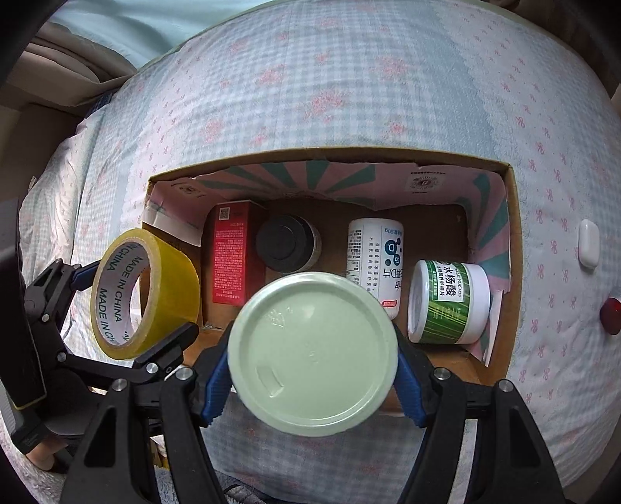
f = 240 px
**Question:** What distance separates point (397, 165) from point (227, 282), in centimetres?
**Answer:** about 18.2 cm

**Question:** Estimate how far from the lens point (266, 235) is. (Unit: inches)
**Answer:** about 8.3 in

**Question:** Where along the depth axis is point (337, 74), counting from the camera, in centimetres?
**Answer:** about 23.3 cm

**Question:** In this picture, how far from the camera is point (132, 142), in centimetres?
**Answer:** about 36.4 cm

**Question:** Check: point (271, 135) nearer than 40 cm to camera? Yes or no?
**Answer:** yes

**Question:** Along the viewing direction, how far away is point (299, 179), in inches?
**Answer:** about 7.3 in

